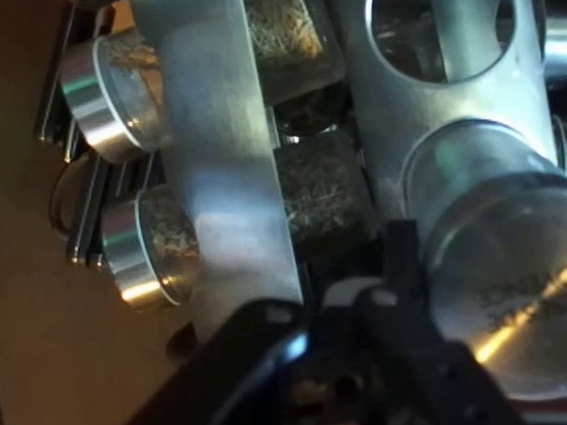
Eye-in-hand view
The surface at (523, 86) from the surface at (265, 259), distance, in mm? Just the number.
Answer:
83
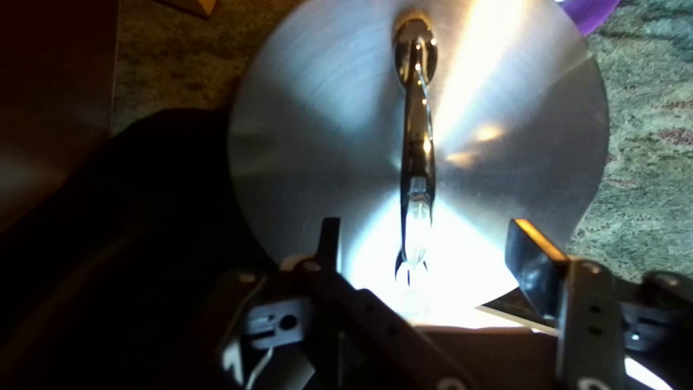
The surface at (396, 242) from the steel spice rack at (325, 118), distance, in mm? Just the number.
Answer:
76
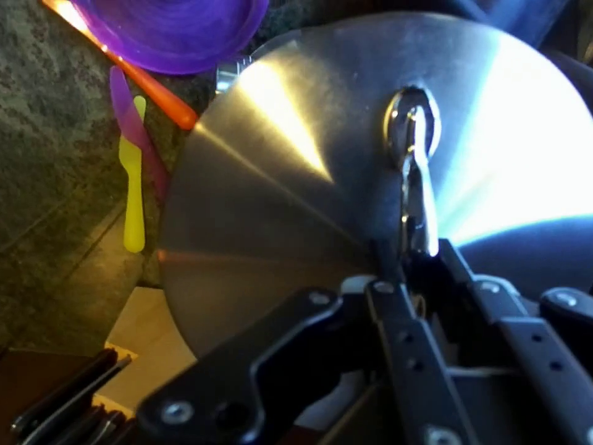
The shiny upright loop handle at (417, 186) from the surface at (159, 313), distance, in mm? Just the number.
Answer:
413
